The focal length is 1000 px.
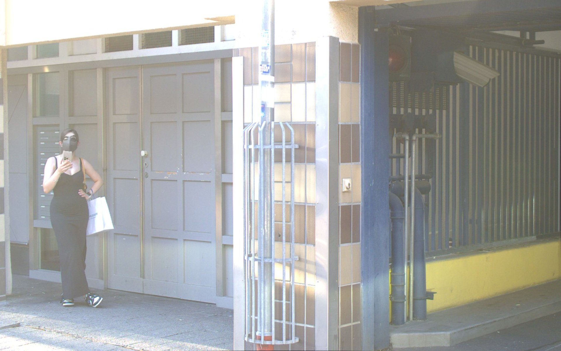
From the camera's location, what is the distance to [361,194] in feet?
20.9

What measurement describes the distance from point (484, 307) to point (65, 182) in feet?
12.2

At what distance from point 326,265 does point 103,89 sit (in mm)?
4461

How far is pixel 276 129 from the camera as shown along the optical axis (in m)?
6.24

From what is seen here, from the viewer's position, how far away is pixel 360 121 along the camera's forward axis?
6.29m

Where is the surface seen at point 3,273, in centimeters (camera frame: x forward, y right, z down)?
(904, -248, 91)

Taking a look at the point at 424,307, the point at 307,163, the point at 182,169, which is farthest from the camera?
the point at 182,169

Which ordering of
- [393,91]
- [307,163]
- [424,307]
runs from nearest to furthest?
[307,163] < [393,91] < [424,307]

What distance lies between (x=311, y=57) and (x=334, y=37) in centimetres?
20

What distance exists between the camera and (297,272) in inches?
248

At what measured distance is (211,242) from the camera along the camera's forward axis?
8.96 metres

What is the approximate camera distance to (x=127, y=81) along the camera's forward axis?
31.5ft

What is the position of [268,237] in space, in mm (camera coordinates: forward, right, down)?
(6241, -61, 404)

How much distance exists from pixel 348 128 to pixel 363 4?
0.77 m

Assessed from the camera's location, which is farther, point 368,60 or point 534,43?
point 534,43

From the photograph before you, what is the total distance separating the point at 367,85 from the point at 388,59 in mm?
342

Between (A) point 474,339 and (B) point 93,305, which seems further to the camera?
(B) point 93,305

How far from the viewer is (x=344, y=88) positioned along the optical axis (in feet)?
20.4

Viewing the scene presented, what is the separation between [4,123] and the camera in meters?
9.00

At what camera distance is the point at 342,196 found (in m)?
6.17

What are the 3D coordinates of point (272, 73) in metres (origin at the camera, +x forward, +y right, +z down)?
(6.22, -0.04, -0.61)

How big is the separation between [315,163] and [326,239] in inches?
18.6

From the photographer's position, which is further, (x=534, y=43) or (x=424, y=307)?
(x=534, y=43)
